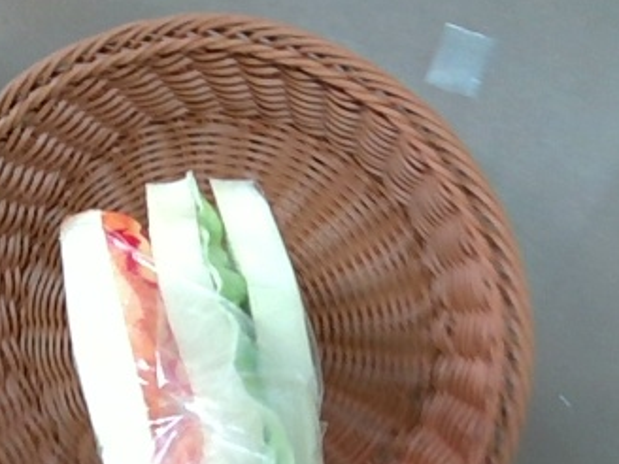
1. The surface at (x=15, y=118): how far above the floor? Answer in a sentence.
Its height is 5.8 cm.
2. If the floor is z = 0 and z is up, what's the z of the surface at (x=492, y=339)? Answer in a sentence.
Its height is 5.1 cm.
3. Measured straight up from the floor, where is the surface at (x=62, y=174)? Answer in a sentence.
It's 1.8 cm up.
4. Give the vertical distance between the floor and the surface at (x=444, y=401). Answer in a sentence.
It's 2.6 cm up.
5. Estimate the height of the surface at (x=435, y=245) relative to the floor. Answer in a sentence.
Its height is 2.1 cm.
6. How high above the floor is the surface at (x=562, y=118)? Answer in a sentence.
Its height is 0.0 cm.
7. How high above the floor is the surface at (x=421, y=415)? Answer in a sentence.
Its height is 1.5 cm.
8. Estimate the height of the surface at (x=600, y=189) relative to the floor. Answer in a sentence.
Its height is 0.0 cm.
